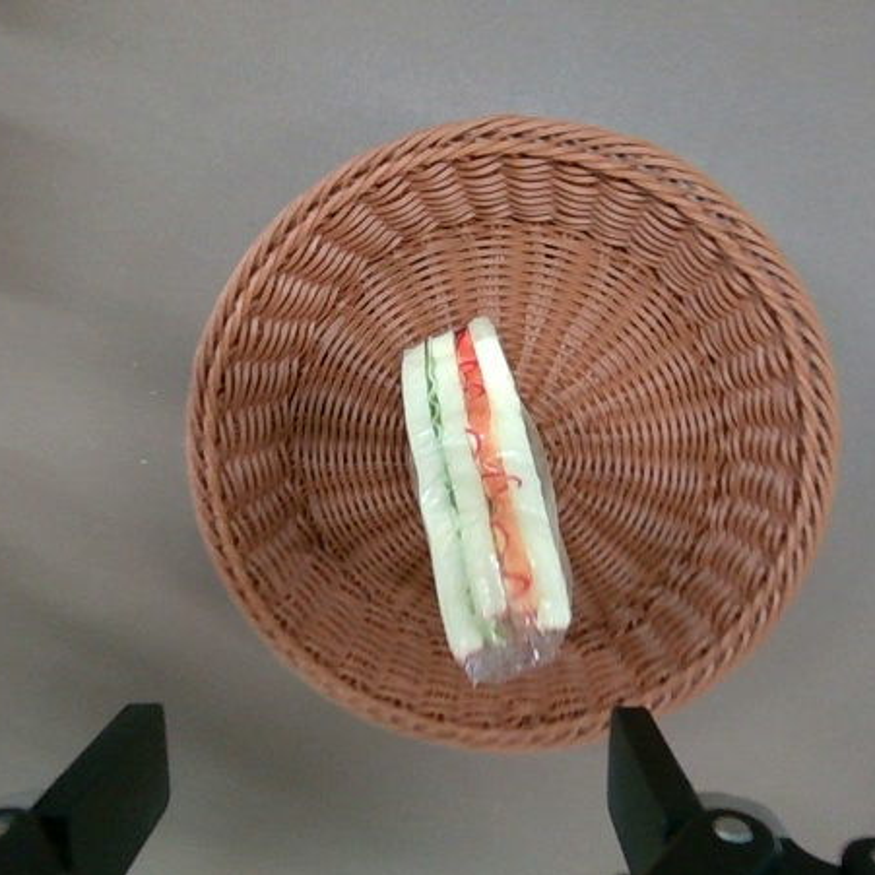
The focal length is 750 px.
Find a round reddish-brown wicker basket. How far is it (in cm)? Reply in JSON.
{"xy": [680, 253], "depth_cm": 33.0}
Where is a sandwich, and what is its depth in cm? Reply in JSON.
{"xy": [484, 503], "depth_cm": 29.9}
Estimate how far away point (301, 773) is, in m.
0.452
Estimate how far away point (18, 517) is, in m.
0.421
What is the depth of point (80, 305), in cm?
38.8
